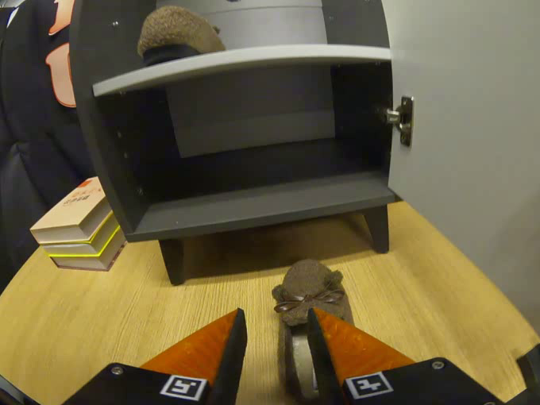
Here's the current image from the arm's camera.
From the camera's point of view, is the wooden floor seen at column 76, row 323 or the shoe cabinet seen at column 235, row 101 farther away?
shoe cabinet
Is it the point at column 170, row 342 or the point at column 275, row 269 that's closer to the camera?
point at column 170, row 342
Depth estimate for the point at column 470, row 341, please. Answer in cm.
18.7
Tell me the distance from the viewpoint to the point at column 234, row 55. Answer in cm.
19.7
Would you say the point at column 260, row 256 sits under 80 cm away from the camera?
yes
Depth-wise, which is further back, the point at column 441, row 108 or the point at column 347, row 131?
point at column 347, row 131
